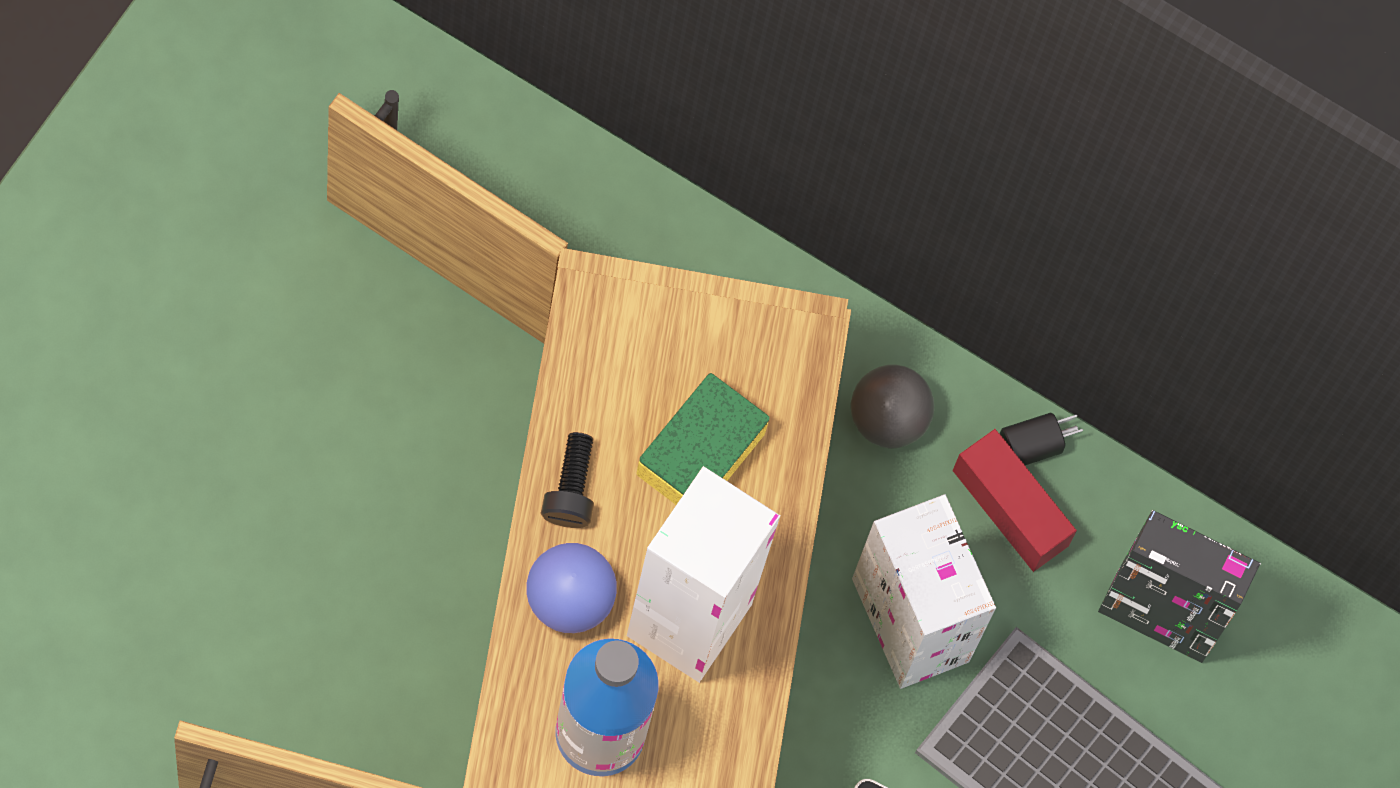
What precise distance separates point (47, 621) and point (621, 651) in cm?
60.0

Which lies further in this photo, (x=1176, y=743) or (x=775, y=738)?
(x=1176, y=743)

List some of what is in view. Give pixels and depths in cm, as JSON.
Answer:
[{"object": "sponge", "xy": [702, 439], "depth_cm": 363.6}, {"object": "bottle", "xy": [606, 707], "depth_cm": 344.2}]

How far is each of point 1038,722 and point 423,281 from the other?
60.6 cm

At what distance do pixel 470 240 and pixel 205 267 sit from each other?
24.2cm

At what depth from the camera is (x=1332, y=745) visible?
3856mm

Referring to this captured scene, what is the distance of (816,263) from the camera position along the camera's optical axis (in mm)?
3951

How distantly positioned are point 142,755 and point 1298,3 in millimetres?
1798

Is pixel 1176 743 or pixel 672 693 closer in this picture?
pixel 672 693

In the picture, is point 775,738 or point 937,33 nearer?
point 775,738

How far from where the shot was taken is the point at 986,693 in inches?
150.78

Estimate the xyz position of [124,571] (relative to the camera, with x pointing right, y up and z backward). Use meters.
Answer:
(-0.451, -0.139, -3.824)

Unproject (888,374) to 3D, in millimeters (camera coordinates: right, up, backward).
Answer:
(149, 15, -3861)

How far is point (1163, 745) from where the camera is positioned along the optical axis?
150.82 inches

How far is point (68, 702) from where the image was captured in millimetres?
3787

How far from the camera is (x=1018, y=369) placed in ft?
15.129

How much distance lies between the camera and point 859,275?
4636mm

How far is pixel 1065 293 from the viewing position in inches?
172.89
